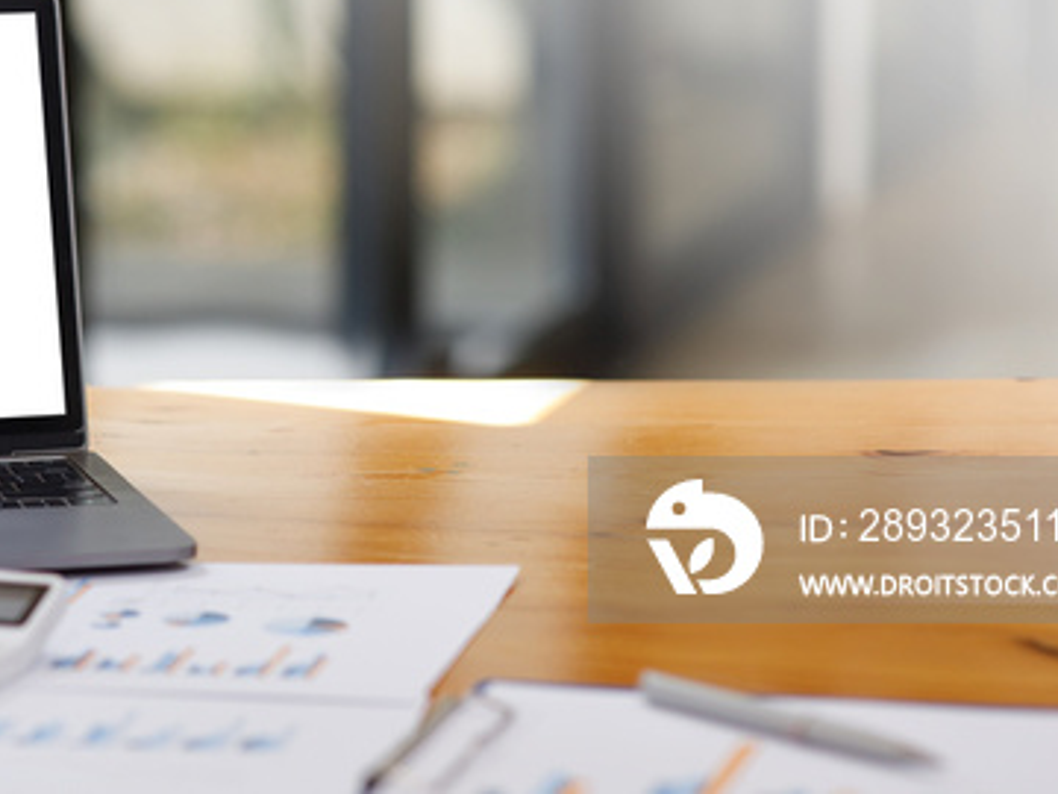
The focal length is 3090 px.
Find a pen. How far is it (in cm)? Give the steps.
Position in the image: (774, 719)
Edges: (639, 683), (933, 760)
Apparent size = √((933 - 639)² + (760 - 683)²) = 304 px
True size ≈ 9.9 cm
Distance from the camera = focal length × true size / apparent size = 3090 × 9.9 / 304 = 100.6 cm
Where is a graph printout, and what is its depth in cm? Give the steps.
Position in the image: (280, 630)
Edges: (51, 642), (492, 613)
Apparent size = √((492 - 51)² + (642 - 613)²) = 442 px
True size ≈ 15.8 cm
Distance from the camera = focal length × true size / apparent size = 3090 × 15.8 / 442 = 110.5 cm
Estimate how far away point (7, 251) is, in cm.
131.9
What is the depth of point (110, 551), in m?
1.17
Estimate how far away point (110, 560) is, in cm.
116.8
